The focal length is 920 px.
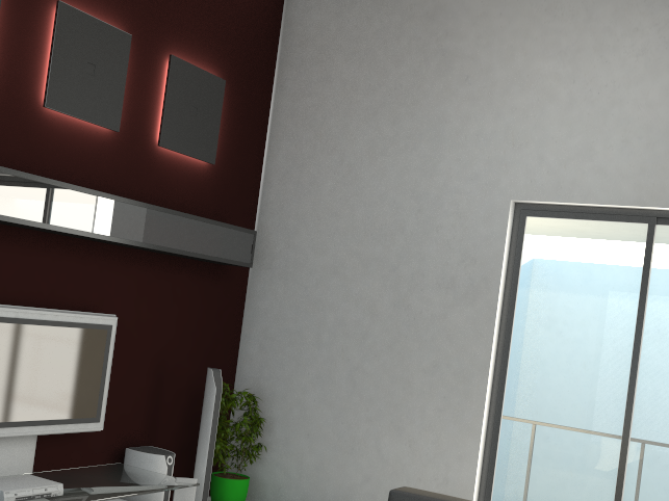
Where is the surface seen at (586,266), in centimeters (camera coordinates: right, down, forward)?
(181, 12, 667)

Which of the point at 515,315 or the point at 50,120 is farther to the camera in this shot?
the point at 515,315

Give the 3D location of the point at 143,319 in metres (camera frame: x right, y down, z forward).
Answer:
(-1.42, 0.51, 6.80)

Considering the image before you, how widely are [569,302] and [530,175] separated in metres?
0.98

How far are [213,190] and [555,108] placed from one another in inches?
107

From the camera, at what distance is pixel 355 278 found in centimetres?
744

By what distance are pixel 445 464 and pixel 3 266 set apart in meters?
3.47

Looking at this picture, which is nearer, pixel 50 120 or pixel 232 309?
pixel 50 120

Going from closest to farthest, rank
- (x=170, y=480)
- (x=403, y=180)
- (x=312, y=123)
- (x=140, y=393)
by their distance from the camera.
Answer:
1. (x=170, y=480)
2. (x=140, y=393)
3. (x=403, y=180)
4. (x=312, y=123)

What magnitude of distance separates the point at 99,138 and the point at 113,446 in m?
2.21

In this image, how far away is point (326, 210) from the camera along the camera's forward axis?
7657 millimetres

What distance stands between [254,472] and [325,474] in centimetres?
68

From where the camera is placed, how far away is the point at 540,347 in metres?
6.75

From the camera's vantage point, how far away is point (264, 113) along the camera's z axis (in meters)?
7.99

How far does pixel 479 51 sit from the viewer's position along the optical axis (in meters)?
7.17

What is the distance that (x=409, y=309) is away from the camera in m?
7.18

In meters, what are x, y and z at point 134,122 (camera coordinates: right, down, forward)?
(-1.42, -0.91, 6.58)

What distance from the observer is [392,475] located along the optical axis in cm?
707

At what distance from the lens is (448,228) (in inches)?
280

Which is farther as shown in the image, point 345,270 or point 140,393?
point 345,270

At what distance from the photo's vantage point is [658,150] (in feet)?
21.1

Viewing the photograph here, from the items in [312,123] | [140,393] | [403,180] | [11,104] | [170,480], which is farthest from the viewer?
[312,123]

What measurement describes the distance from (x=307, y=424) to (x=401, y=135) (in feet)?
8.06
